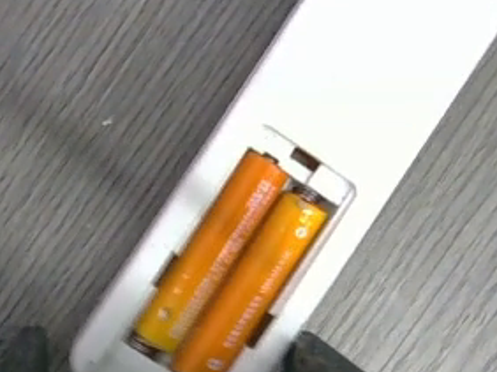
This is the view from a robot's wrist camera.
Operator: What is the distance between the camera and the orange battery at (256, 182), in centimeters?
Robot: Roughly 13.3 centimeters.
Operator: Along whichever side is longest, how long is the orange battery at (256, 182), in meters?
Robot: Roughly 0.046 meters.
